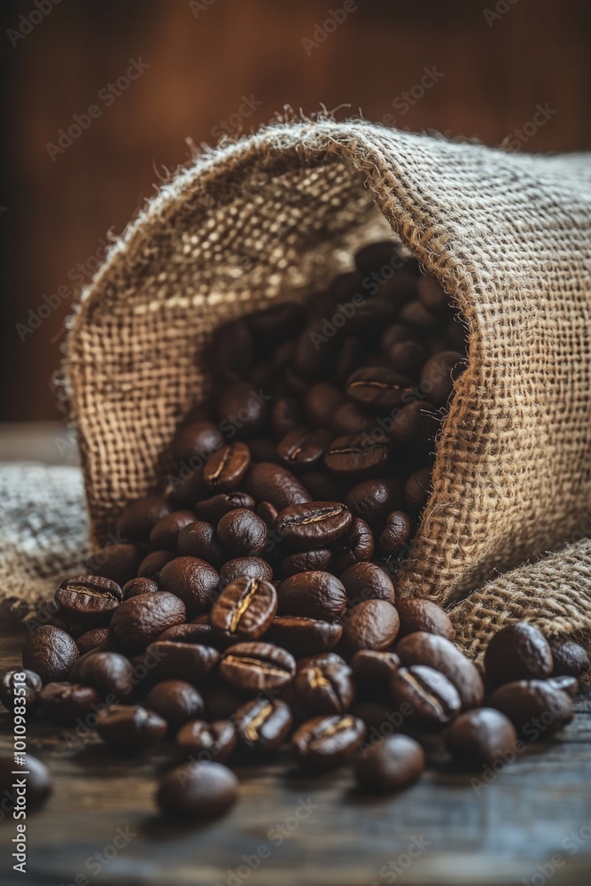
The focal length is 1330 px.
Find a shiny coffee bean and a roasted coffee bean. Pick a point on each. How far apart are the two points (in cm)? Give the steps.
Shiny coffee bean: at (198, 790), depth: about 15.4 cm
Roasted coffee bean: at (444, 664), depth: about 17.4 cm
Difference across the image: about 3.3 cm
Depth difference = 17.4 - 15.4 = 2.0 cm
Total distance = sqrt(difference across the image^2 + depth difference^2) = sqrt(3.3^2 + 2.0^2) = 3.9 cm
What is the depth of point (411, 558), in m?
0.205
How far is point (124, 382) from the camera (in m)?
0.241
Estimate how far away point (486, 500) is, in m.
0.203
